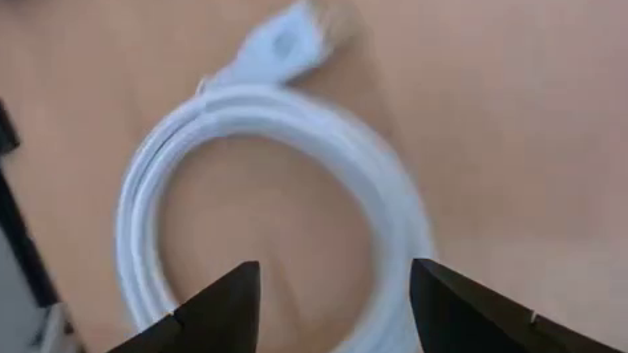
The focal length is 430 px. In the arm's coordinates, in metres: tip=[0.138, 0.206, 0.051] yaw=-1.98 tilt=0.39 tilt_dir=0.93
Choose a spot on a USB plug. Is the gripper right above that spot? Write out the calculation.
USB plug: at (298, 39)
Where the gripper would land: (373, 220)
Error right in the picture ≈ -0.029 m
Error up in the picture ≈ 0.062 m
Picture right, in the arm's axes = (cos(yaw), sin(yaw)) = (cos(-1.98), sin(-1.98)) = (-0.398, -0.917)
Picture up, in the arm's axes = (-sin(yaw), cos(yaw)) = (0.917, -0.398)
Move = error right * picture right + error up * picture up = -0.029 * (-0.398, -0.917) + 0.062 * (0.917, -0.398) = (0.068, 0.002) m
Target = tip + move = (0.138, 0.206) + (0.068, 0.002) = (0.206, 0.208) m
Length of the move = sqrt(0.068^2 + 0.002^2) = 0.068 m
Lined up (within 0.02 m)? 0.068 >= 0.02, so no
